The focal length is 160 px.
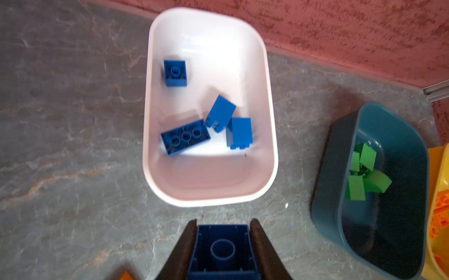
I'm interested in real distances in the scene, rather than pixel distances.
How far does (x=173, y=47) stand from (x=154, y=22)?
0.050m

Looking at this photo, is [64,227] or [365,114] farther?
[365,114]

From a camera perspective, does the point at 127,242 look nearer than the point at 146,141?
No

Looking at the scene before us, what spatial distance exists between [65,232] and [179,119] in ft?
0.636

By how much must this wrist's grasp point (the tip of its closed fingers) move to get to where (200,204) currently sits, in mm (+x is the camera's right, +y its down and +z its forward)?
(-23, 16, 80)

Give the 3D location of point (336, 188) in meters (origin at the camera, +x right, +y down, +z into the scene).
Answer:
(0.171, 0.069, 0.237)

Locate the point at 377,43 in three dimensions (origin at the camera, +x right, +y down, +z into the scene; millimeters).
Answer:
(322, -186, 328)

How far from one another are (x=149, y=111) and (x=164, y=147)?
0.213 ft

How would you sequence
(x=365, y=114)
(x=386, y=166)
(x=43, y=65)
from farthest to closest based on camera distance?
1. (x=386, y=166)
2. (x=365, y=114)
3. (x=43, y=65)

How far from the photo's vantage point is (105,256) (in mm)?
197

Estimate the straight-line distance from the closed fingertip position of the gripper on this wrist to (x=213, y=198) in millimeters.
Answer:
92

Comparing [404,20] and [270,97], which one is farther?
[404,20]

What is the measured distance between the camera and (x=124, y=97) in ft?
0.790

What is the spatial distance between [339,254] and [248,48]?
364 millimetres

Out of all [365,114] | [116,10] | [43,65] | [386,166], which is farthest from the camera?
[386,166]

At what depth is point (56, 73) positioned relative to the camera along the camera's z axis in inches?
8.85

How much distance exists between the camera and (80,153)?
8.37 inches

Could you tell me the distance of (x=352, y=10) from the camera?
26.8 cm

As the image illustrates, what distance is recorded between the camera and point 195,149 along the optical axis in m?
0.247

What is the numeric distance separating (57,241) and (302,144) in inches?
15.11

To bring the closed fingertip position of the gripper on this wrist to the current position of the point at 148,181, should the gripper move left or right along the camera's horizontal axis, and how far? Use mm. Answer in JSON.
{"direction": "left", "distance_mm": 77}

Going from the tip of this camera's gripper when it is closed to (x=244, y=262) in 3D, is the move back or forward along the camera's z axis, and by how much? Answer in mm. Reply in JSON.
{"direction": "back", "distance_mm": 19}

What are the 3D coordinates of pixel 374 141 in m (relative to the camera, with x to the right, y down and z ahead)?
(0.322, 0.004, 0.336)

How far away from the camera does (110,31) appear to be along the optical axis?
25.5 cm

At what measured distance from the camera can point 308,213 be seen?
27.6 cm

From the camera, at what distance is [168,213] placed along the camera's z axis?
0.224 metres

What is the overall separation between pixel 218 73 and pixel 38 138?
26.8 centimetres
